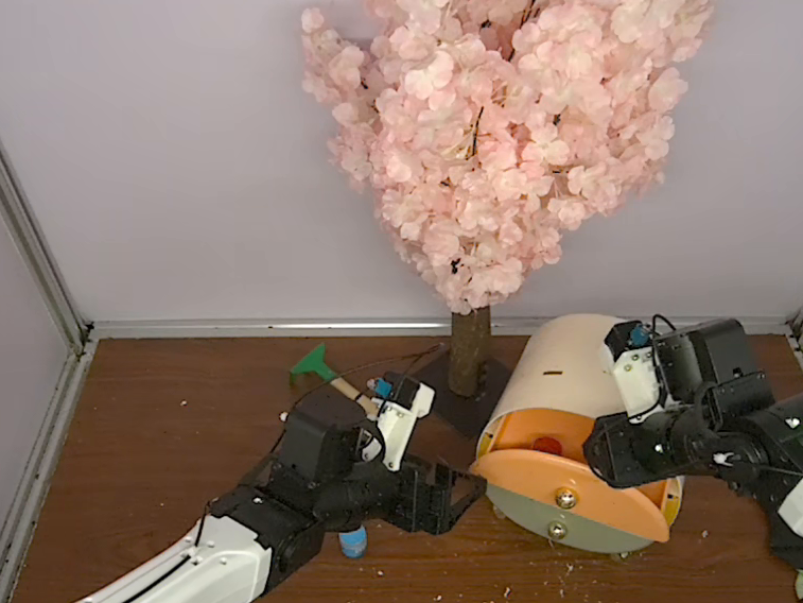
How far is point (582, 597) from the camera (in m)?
0.941
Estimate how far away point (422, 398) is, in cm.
74.9
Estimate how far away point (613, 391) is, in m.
0.710
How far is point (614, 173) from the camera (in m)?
0.702
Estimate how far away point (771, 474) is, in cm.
51.9
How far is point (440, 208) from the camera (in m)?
0.751
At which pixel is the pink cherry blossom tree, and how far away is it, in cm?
(504, 88), 64.1 cm
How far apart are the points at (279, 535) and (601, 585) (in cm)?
50.2
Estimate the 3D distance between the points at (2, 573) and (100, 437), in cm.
21.7
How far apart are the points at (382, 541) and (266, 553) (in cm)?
40.0
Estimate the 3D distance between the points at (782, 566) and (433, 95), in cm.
72.9
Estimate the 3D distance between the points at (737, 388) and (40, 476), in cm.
93.3
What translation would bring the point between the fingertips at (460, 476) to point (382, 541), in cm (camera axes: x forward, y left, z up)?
16.5, 8.6, -10.1
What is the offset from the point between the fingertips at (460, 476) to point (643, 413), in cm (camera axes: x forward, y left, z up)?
-14.3, -14.7, 7.0
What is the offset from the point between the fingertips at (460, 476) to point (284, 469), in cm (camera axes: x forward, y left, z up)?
-15.4, 16.4, 2.2
